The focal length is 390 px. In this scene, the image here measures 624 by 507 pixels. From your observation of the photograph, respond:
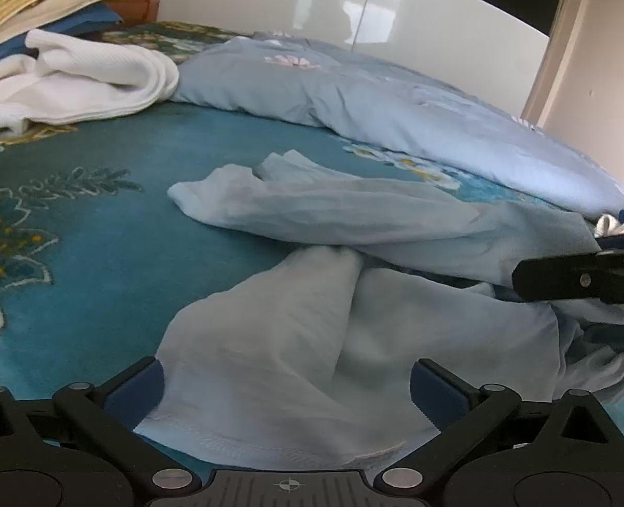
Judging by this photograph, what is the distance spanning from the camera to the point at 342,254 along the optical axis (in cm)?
20.5

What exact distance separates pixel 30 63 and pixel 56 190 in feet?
1.178

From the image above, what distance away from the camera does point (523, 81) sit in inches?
71.78

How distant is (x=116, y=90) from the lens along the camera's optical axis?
415mm

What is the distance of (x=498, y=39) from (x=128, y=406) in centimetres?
227.9

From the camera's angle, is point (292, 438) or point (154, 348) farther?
point (154, 348)

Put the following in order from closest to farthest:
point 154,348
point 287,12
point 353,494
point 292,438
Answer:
point 353,494
point 292,438
point 154,348
point 287,12

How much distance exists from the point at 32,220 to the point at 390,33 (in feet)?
6.413

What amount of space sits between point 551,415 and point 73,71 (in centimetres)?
52.4

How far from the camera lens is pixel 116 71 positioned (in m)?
0.395

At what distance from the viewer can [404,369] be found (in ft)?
0.528

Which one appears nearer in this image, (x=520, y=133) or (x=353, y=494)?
(x=353, y=494)

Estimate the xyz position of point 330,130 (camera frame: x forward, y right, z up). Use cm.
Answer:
(54.3, 2.7, 17.8)

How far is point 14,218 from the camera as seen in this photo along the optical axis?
20.5 centimetres

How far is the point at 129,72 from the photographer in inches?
15.91

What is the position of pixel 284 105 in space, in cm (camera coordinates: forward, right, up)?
(50.7, -3.6, 20.5)

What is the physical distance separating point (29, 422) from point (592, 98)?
146.85 inches

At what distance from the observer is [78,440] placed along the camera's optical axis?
0.225 ft

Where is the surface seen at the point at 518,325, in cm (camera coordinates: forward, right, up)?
(16.6, 10.0, -3.3)

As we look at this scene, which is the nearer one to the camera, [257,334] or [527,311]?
[257,334]

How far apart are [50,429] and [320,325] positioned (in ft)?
0.370

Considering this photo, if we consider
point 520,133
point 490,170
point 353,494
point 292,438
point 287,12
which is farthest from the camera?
point 287,12

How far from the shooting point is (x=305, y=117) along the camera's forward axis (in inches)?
20.42
